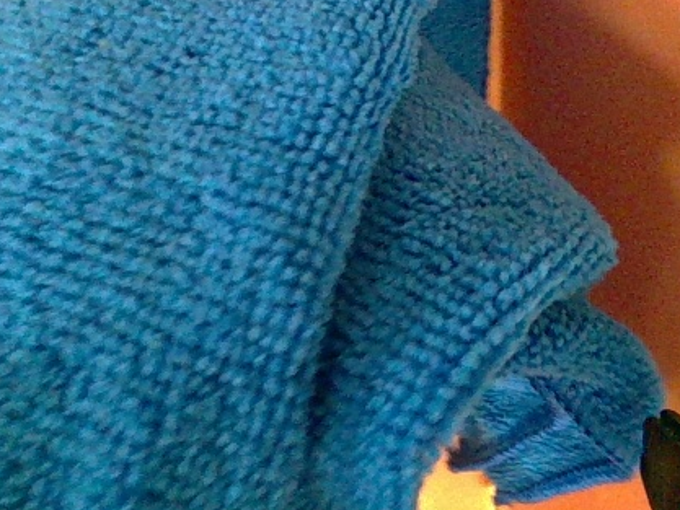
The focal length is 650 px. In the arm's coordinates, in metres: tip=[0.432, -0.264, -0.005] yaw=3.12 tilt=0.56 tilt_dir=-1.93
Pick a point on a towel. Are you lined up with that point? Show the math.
Towel: at (214, 253)
Going straight down, the gripper lands at: (358, 427)
Error right in the picture: about -0.026 m
Error up in the picture: about 0.024 m
Picture right, in the arm's axes = (cos(yaw), sin(yaw)) = (cos(3.12), sin(3.12)) = (-1.000, 0.022)
Picture up, in the arm's axes = (-sin(yaw), cos(yaw)) = (-0.022, -1.000)
Move = error right * picture right + error up * picture up = -0.026 * (-1.000, 0.022) + 0.024 * (-0.022, -1.000) = (0.025, -0.025) m
Target = tip + move = (0.432, -0.264) + (0.025, -0.025) = (0.457, -0.289) m
Length of the move = sqrt(0.025^2 + (-0.025)^2) = 0.035 m
Lined up (within 0.02 m)? 0.035 >= 0.02, so no
